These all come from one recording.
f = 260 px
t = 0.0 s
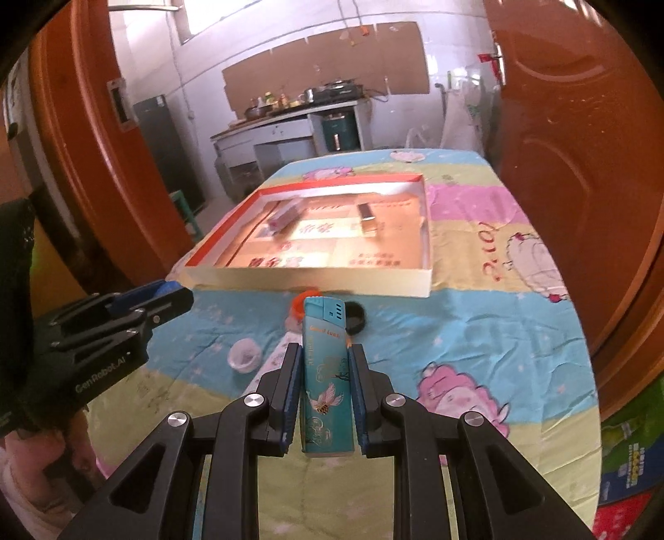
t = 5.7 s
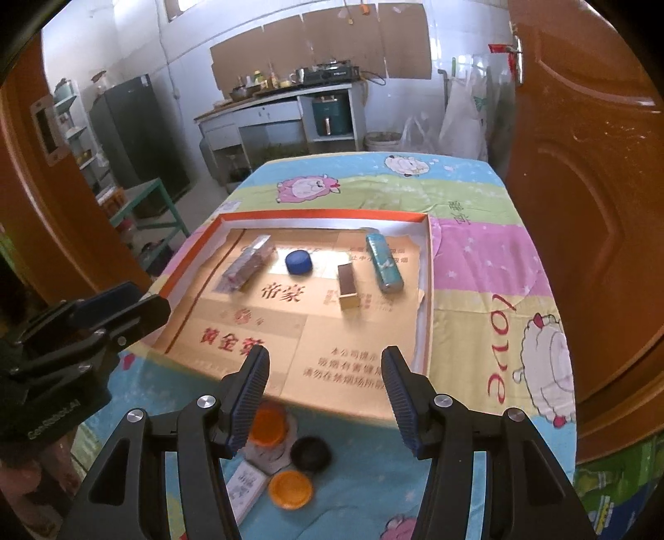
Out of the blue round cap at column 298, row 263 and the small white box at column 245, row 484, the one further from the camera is the blue round cap.
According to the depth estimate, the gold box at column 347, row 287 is 0.235 meters from the camera.
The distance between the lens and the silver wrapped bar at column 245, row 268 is 0.285 meters.
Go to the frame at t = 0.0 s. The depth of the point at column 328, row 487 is 0.126 meters.
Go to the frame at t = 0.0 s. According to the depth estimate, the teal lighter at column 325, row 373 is 0.114 meters from the camera.
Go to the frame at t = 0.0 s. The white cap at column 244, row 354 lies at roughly 0.215 meters from the camera.
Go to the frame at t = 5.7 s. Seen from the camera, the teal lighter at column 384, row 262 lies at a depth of 0.259 meters.
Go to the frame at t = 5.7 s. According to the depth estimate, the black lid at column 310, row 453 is 0.155 meters from the camera.
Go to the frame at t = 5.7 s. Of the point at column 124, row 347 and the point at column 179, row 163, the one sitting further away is the point at column 179, row 163.
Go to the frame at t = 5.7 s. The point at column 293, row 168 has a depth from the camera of 0.516 meters.
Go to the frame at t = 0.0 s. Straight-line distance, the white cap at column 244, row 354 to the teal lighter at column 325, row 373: 0.126 meters.
